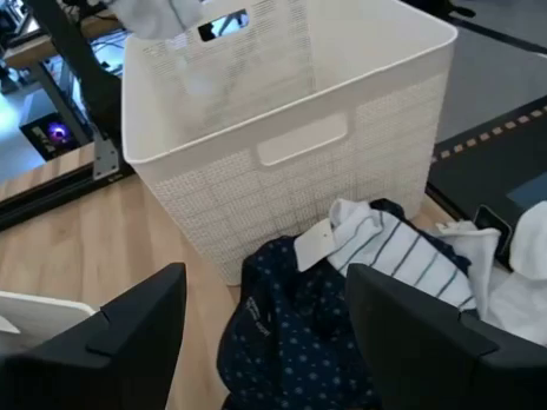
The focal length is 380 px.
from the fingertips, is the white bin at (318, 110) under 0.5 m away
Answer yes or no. yes
